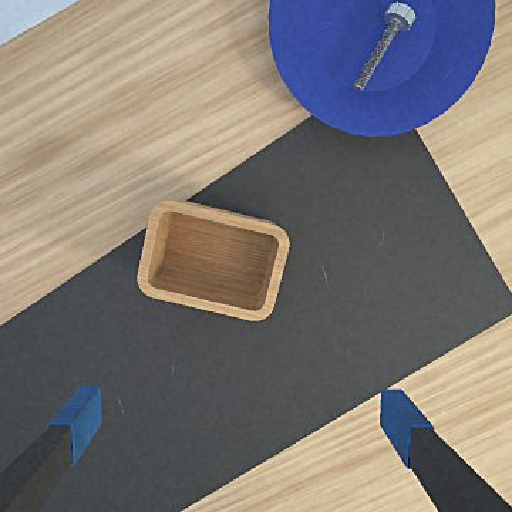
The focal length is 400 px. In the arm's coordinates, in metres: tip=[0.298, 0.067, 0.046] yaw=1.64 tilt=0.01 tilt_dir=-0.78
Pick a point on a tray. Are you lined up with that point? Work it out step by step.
Tray: at (212, 259)
Going straight down, the gripper lands at: (241, 318)
Error right in the picture ~ -0.023 m
Error up in the picture ~ 0.032 m
Picture right, in the arm's axes = (cos(yaw), sin(yaw)) = (cos(1.64), sin(1.64)) = (-0.069, 0.998)
Picture up, in the arm's axes = (-sin(yaw), cos(yaw)) = (-0.998, -0.069)
Move = error right * picture right + error up * picture up = -0.023 * (-0.069, 0.998) + 0.032 * (-0.998, -0.069) = (-0.030, -0.025) m
Target = tip + move = (0.298, 0.067) + (-0.030, -0.025) = (0.268, 0.042) m
Distance to move = sqrt((-0.030)**2 + (-0.025)**2) = 0.039 m
Lined up (within 0.02 m)? 0.039 >= 0.02, so no
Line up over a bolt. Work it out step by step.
Bolt: at (396, 22)
Going straight down, the gripper lands at: (241, 318)
Error right in the picture ~ 0.101 m
Error up in the picture ~ 0.194 m
Picture right, in the arm's axes = (cos(yaw), sin(yaw)) = (cos(1.64), sin(1.64)) = (-0.069, 0.998)
Picture up, in the arm's axes = (-sin(yaw), cos(yaw)) = (-0.998, -0.069)
Move = error right * picture right + error up * picture up = 0.101 * (-0.069, 0.998) + 0.194 * (-0.998, -0.069) = (-0.201, 0.087) m
Target = tip + move = (0.298, 0.067) + (-0.201, 0.087) = (0.097, 0.154) m
Distance to move = sqrt((-0.201)**2 + 0.087**2) = 0.219 m
Lined up before moving (within 0.02 m)? 0.219 >= 0.02, so no
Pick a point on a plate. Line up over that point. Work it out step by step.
Plate: at (403, 76)
Going straight down, the gripper lands at: (241, 318)
Error right in the picture ~ 0.113 m
Error up in the picture ~ 0.165 m
Picture right, in the arm's axes = (cos(yaw), sin(yaw)) = (cos(1.64), sin(1.64)) = (-0.069, 0.998)
Picture up, in the arm's axes = (-sin(yaw), cos(yaw)) = (-0.998, -0.069)
Move = error right * picture right + error up * picture up = 0.113 * (-0.069, 0.998) + 0.165 * (-0.998, -0.069) = (-0.172, 0.101) m
Target = tip + move = (0.298, 0.067) + (-0.172, 0.101) = (0.126, 0.168) m
Distance to move = sqrt((-0.172)**2 + 0.101**2) = 0.199 m
Lined up before moving (within 0.02 m)? 0.199 >= 0.02, so no
